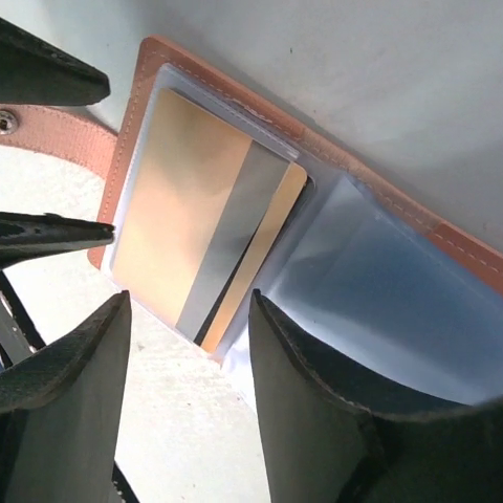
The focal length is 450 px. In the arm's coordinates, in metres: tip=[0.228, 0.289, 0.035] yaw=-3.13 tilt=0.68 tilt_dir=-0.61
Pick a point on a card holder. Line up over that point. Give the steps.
Card holder: pixel (388, 283)
Spot straight below the gripper: (213, 281)
Gap right in the picture ≈ 0.055 m
Gap up in the picture ≈ 0.014 m
Picture right, in the arm's axes = (cos(yaw), sin(yaw)) = (cos(-3.13), sin(-3.13)) = (-1.000, -0.012)
Picture up, in the arm's axes = (-sin(yaw), cos(yaw)) = (0.012, -1.000)
Move = gap right × picture right + gap up × picture up = 0.055 × (-1.000, -0.012) + 0.014 × (0.012, -1.000) = (-0.055, -0.015) m
Target = tip + move = (0.228, 0.289) + (-0.055, -0.015) = (0.173, 0.274) m
Length of the move = √((-0.055)² + (-0.015)²) = 0.057 m
Lined up to begin with (within 0.02 m)? 0.057 ≥ 0.02, so no
